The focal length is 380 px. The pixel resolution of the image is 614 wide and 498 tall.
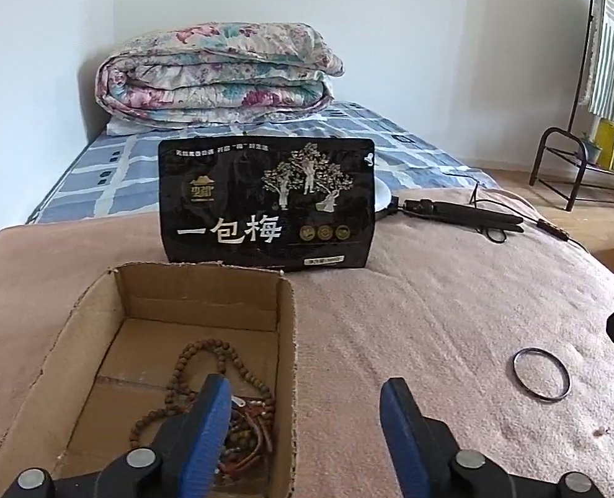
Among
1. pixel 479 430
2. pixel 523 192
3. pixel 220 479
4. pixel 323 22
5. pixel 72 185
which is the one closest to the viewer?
pixel 220 479

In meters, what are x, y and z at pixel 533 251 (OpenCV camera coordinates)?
(0.361, -0.004, 0.535)

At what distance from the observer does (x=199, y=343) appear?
312 mm

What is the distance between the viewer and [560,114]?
76.03 inches

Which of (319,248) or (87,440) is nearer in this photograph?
(87,440)

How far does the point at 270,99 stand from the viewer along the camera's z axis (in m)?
1.103

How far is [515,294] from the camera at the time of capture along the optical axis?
0.430 meters

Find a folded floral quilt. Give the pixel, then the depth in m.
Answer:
[217,67], 1.010 m

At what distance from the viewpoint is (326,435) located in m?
0.257

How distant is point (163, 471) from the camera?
6.6 centimetres

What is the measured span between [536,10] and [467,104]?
0.781 meters

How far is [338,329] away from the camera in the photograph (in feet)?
1.178

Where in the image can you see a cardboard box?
[286,368]

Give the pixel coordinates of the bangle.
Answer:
[542, 373]

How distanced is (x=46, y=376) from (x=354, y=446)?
228 millimetres

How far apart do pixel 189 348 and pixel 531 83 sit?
2300mm

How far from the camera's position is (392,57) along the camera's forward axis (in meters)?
1.592

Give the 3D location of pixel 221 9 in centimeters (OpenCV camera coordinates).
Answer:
(-33.4, -97.5, 129.8)

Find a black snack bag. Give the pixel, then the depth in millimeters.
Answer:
[267,213], 412 millimeters

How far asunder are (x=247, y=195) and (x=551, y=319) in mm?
383

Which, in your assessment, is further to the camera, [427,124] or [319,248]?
[427,124]
